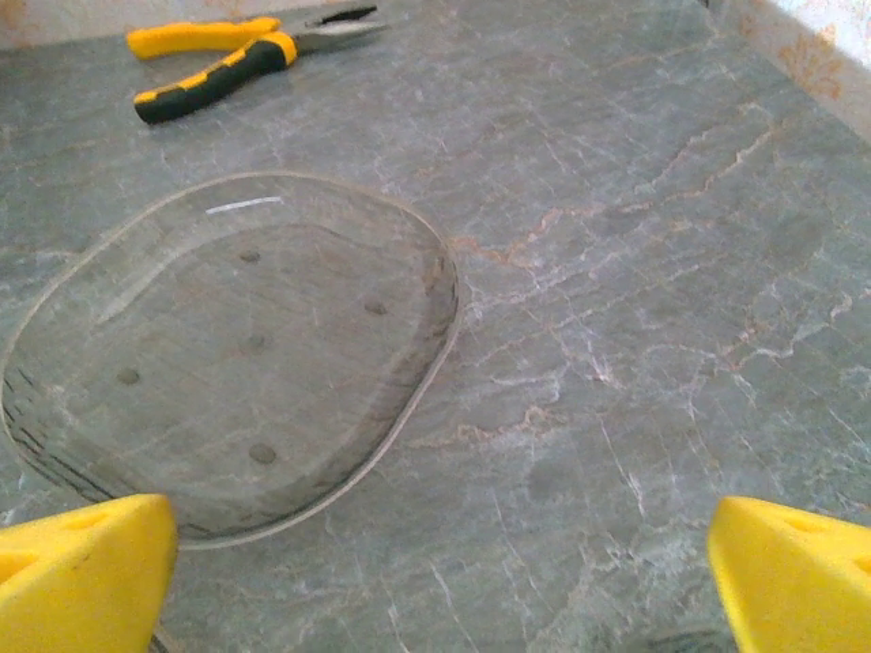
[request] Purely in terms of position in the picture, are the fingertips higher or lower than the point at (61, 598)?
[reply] In the picture, the fingertips appear higher than the point at (61, 598).
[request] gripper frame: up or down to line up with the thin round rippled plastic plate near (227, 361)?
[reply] Shift down.
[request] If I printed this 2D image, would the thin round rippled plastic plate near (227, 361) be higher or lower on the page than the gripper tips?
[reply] The thin round rippled plastic plate near (227, 361) is higher in the 2D image.
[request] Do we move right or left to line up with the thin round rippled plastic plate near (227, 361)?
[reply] I'm going with left.
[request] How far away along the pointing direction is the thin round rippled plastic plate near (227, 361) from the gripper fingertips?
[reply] 9.7 cm forward.
